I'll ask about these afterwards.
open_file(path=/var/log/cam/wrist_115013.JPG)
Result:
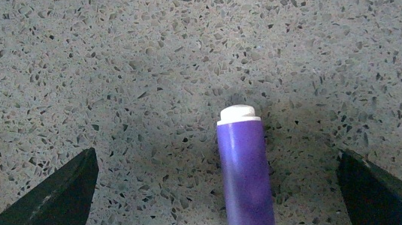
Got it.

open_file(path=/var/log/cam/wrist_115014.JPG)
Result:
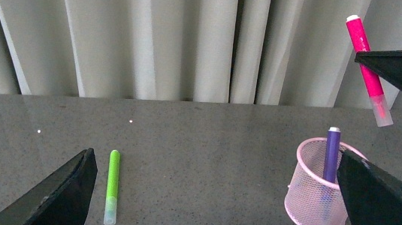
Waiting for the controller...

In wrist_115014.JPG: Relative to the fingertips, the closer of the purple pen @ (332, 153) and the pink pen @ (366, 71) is the pink pen.
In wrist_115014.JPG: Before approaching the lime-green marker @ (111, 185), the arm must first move 5 in to the left and 10 in down.
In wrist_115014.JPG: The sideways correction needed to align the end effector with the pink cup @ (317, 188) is 6 in to the right.
